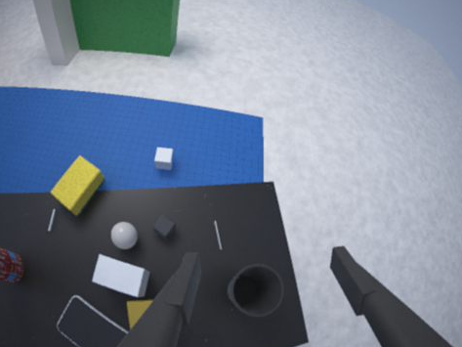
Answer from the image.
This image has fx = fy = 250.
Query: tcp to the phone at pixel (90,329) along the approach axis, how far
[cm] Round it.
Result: 11 centimetres
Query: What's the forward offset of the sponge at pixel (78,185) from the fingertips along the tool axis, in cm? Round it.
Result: 23 centimetres
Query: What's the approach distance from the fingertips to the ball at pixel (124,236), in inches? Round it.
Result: 8 inches
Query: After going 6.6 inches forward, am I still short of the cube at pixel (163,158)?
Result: Yes
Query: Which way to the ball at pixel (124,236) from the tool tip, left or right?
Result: Left
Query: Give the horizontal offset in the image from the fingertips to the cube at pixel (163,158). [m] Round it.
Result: Left by 0.15 metres
